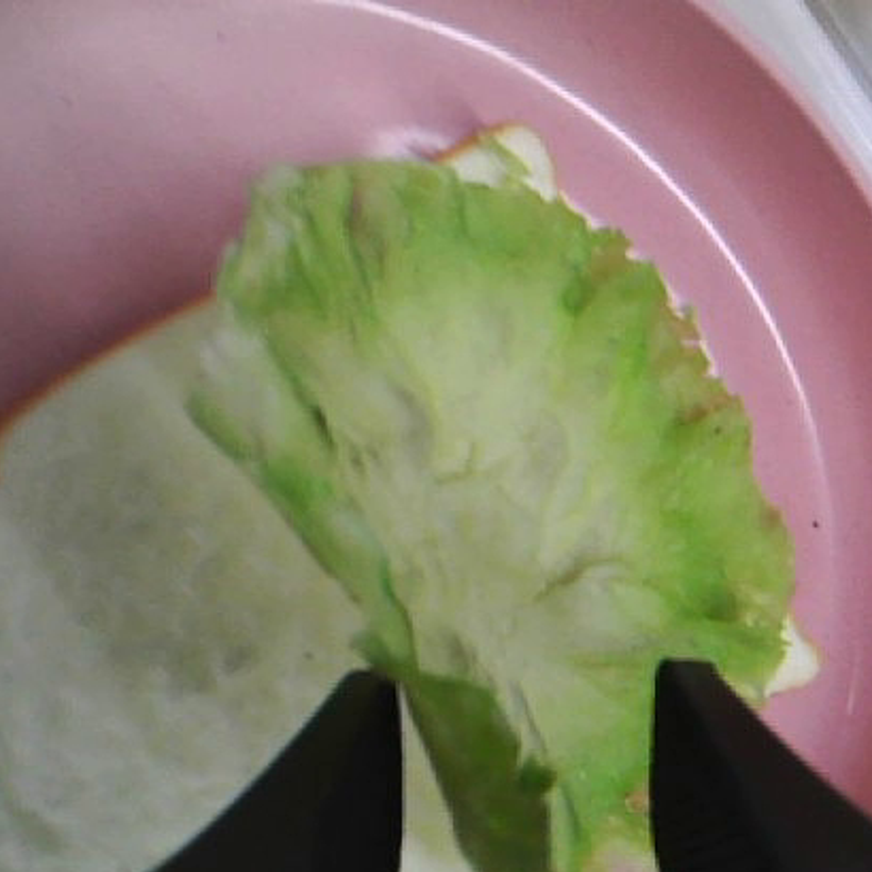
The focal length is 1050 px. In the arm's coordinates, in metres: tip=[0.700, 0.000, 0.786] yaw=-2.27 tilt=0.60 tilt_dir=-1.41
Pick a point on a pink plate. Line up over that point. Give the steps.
Pink plate: pixel (52, 158)
Where the gripper would land: (376, 683)
Offset right in the picture ≈ -0.051 m
Offset up in the picture ≈ 0.077 m
Picture right, in the arm's axes = (cos(yaw), sin(yaw)) = (cos(-2.27), sin(-2.27)) = (-0.644, -0.765)
Picture up, in the arm's axes = (-sin(yaw), cos(yaw)) = (0.765, -0.644)
Move = offset right × picture right + offset up × picture up = -0.051 × (-0.644, -0.765) + 0.077 × (0.765, -0.644) = (0.092, -0.011) m
Target = tip + move = (0.700, 0.000) + (0.092, -0.011) = (0.792, -0.011) m
Distance to move = √(0.092² + (-0.011)²) = 0.093 m
Lined up to begin with (within 0.02 m)? 0.093 ≥ 0.02, so no
